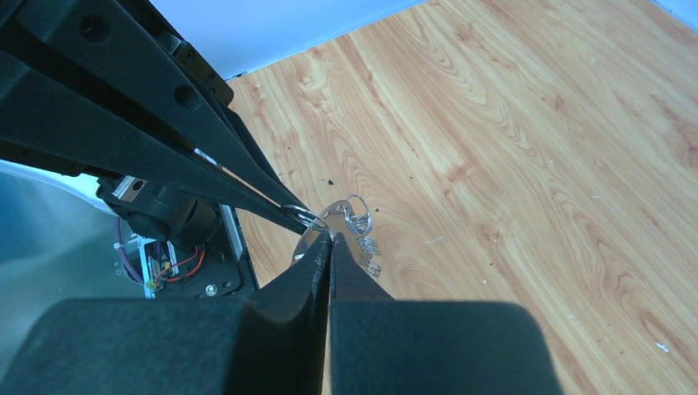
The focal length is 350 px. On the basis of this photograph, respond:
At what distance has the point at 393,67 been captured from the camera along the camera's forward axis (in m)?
0.552

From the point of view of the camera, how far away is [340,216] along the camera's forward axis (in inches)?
6.99

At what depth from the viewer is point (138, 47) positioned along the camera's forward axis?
10.9 cm

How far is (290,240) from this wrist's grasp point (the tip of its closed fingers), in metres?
0.302

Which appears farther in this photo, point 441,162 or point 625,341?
point 441,162

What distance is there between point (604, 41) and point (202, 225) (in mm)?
624

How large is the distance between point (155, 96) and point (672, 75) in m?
0.642

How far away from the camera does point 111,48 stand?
10.4 centimetres

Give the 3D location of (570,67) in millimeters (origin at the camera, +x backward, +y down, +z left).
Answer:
(-510, -187, -328)

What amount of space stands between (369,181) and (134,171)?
14.05 inches

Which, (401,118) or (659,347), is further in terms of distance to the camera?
(401,118)

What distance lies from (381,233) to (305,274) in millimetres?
338

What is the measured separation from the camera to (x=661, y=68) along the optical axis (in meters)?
0.489

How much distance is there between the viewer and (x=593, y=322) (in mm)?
359

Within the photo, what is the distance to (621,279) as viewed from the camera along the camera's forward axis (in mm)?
374

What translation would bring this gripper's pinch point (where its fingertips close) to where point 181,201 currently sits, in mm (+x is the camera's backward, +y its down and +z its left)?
(-198, -14, 156)

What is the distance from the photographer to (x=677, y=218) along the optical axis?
395 millimetres

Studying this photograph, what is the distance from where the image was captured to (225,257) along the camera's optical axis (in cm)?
43.4

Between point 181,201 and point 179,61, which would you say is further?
point 181,201

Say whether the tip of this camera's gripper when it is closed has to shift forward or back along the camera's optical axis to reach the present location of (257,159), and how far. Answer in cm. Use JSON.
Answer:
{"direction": "forward", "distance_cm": 3.4}

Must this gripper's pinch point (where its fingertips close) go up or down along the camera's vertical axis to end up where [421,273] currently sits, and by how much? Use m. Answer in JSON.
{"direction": "down", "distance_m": 0.070}

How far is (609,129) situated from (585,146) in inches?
1.68

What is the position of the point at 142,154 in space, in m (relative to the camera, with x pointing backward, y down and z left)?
(-0.123, -0.014, 0.071)

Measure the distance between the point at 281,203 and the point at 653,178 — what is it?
18.76 inches

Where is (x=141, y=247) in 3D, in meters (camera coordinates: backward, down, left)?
(-0.461, 0.068, 0.268)

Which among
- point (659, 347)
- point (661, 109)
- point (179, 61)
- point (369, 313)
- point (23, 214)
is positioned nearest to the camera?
point (369, 313)

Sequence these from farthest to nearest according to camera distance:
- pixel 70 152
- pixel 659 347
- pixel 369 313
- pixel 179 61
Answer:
pixel 659 347 > pixel 179 61 > pixel 70 152 > pixel 369 313
